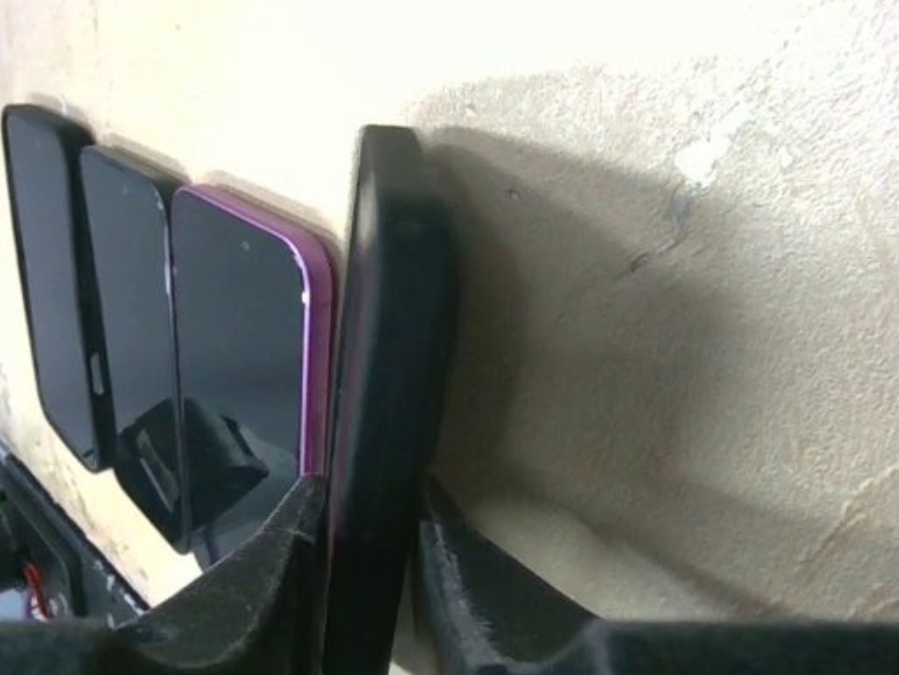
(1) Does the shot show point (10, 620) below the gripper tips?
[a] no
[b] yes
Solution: [b]
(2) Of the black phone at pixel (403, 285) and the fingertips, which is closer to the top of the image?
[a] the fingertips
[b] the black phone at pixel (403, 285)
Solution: [b]
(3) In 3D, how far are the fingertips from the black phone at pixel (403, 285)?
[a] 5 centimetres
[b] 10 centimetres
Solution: [a]
